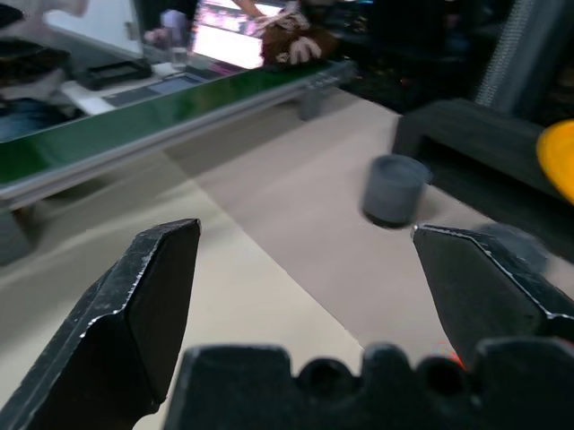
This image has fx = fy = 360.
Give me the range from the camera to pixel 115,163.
approx. 35.9 centimeters

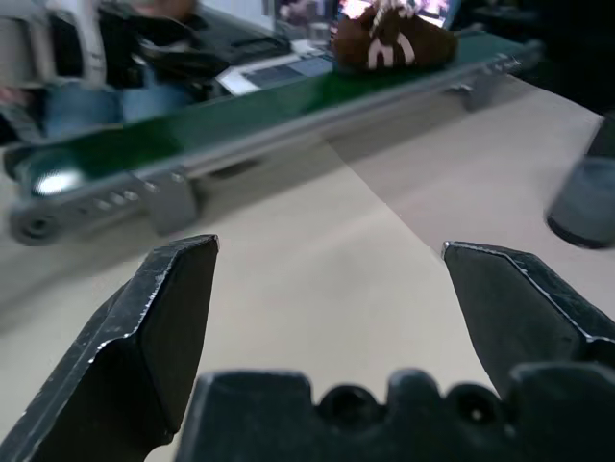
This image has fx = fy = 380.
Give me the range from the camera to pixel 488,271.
approx. 8.2 centimeters

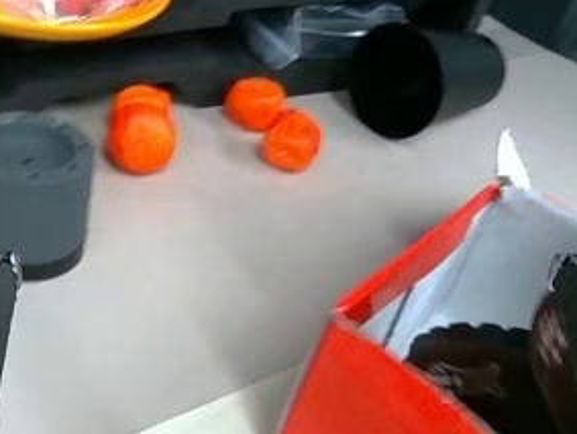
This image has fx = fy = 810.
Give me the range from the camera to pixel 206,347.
approx. 36.6 centimeters

